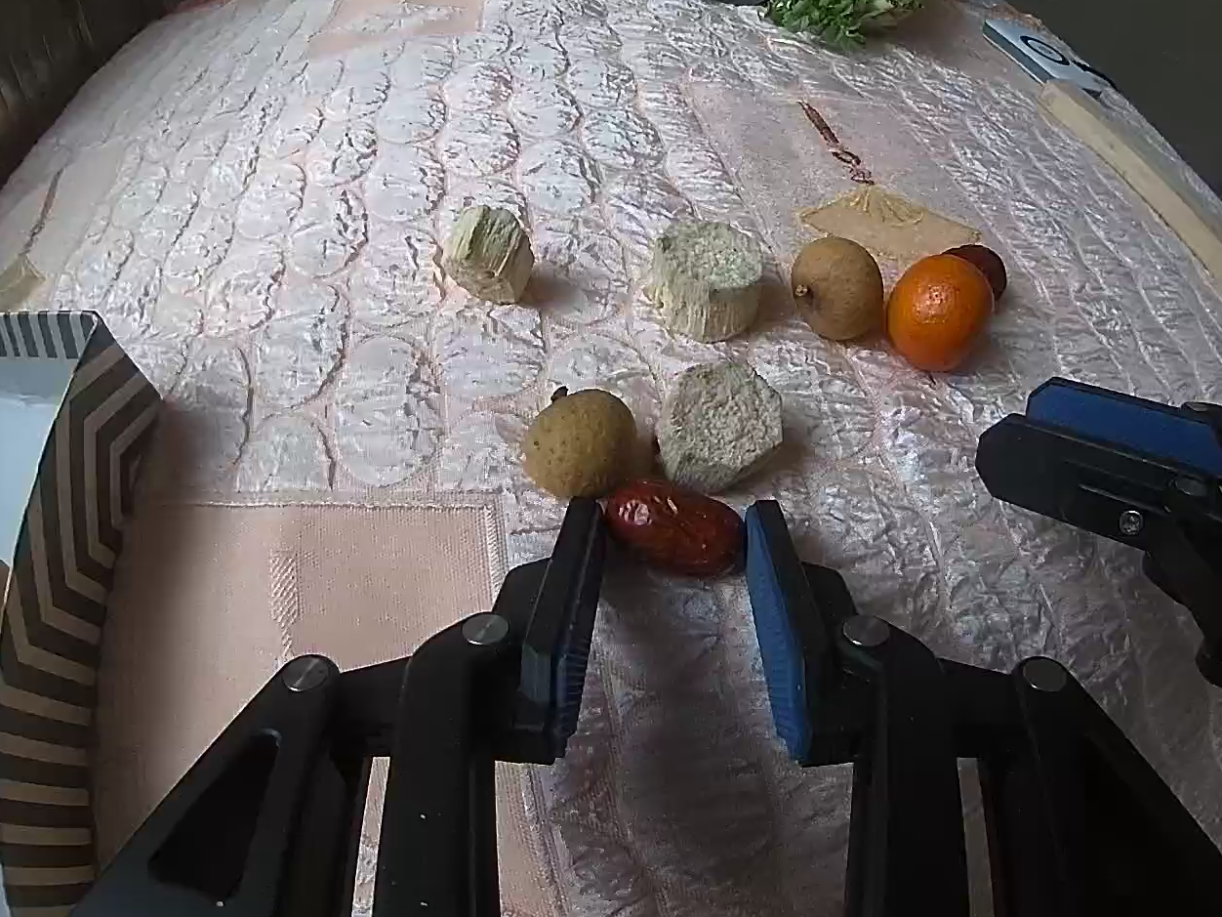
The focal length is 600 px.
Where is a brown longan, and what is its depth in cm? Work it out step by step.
Pixel: (579, 442)
Edge pixels: (521, 444), (639, 444)
Size in the image = 639 − 521 = 118 px
Real size ≈ 2.5 cm
Distance from the camera = focal length × real size ÷ size in the image = 600 × 2.5 ÷ 118 = 12.7 cm
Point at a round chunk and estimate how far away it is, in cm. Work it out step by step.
Pixel: (706, 294)
Edge pixels: (649, 269), (763, 292)
Size in the image = √((763 − 649)² + (292 − 269)²) = 116 px
Real size ≈ 3.1 cm
Distance from the camera = focal length × real size ÷ size in the image = 600 × 3.1 ÷ 116 = 16.0 cm
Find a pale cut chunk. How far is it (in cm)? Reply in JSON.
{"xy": [720, 426], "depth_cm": 12.8}
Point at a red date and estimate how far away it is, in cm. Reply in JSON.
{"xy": [672, 525], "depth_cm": 11.8}
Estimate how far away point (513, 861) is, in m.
0.085
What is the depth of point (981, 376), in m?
0.167
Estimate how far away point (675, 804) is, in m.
0.096
